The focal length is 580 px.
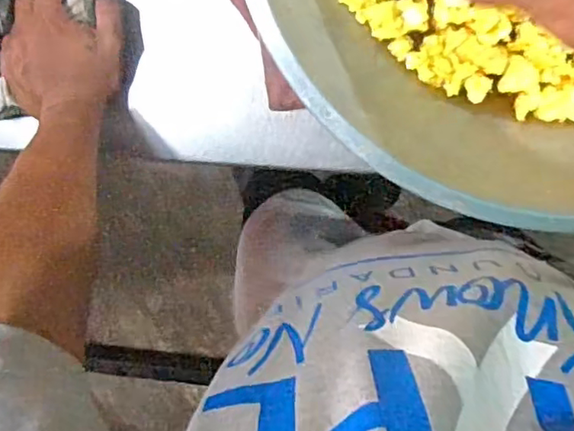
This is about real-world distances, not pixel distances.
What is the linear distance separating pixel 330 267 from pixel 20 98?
307mm

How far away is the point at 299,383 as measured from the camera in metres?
0.287

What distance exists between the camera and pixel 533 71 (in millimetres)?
465

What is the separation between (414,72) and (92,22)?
0.903 feet

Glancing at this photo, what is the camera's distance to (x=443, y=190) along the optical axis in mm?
408

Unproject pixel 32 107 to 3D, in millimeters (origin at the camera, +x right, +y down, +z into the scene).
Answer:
(-226, -96, 478)

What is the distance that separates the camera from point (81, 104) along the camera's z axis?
45.0 cm

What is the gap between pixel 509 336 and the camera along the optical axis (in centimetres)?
31.4

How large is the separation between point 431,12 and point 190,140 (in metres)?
0.238

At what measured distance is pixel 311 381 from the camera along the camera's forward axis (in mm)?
287

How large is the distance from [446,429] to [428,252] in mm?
183

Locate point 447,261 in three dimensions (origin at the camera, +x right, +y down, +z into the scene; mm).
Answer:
(98, 24, 391)

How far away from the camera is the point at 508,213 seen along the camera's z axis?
16.19 inches

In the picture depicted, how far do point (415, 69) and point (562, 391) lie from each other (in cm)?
26.3

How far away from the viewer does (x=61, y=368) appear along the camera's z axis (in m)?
0.310

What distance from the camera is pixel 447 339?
0.950ft

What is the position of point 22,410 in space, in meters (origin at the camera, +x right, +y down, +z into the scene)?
(-0.120, 0.085, 0.266)
